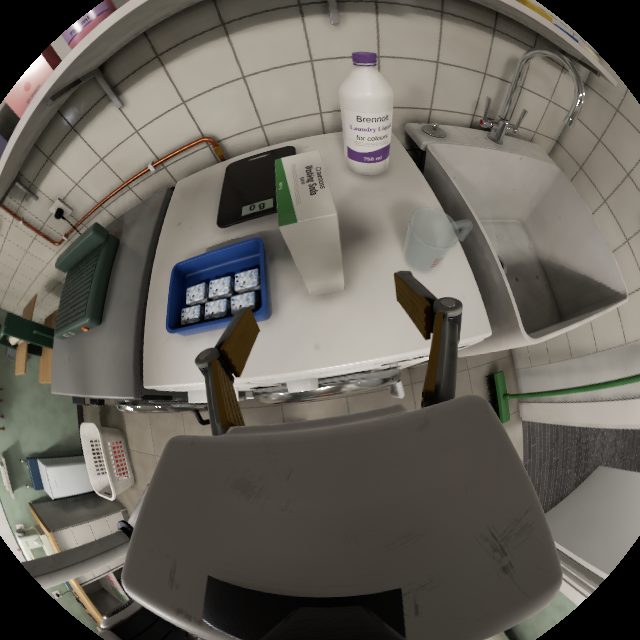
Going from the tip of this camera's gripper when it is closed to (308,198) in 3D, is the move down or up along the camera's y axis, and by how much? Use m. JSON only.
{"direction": "up", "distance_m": 0.097}

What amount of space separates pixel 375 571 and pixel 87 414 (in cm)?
266.7

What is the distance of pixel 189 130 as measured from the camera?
37.7 centimetres

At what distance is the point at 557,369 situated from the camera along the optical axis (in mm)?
638

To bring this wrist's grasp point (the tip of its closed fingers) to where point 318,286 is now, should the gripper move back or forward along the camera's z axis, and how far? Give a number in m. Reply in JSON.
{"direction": "forward", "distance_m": 0.132}

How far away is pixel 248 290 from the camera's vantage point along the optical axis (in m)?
0.337

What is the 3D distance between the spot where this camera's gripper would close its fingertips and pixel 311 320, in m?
0.151

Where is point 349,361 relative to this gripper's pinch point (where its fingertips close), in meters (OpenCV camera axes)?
(0.036, 0.063, 0.127)

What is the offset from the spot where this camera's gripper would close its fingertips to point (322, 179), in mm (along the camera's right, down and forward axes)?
(0, -122, 18)

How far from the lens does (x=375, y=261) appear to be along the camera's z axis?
334mm

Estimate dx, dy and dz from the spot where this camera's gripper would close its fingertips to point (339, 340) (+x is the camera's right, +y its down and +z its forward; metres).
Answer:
(0.023, 0.036, 0.137)

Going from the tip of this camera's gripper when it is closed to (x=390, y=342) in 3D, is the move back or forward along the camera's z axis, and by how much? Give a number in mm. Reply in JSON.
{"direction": "forward", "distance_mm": 127}

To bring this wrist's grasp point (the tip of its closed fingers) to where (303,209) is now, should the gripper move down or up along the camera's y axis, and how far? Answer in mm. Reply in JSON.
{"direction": "up", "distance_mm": 85}

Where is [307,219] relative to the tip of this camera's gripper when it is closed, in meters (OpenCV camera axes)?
(-0.013, -0.073, 0.006)

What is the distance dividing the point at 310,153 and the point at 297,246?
0.361 ft

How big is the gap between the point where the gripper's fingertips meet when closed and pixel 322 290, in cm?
14.9

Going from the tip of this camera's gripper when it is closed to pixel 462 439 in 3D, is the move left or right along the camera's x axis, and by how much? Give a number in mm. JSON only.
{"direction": "right", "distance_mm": 27}

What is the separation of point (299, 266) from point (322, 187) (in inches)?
3.55

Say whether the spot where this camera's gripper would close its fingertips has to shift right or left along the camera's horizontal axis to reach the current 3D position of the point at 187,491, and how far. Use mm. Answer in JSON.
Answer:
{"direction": "left", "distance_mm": 35}

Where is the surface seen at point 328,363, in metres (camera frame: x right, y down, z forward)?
(0.011, 0.057, 0.302)
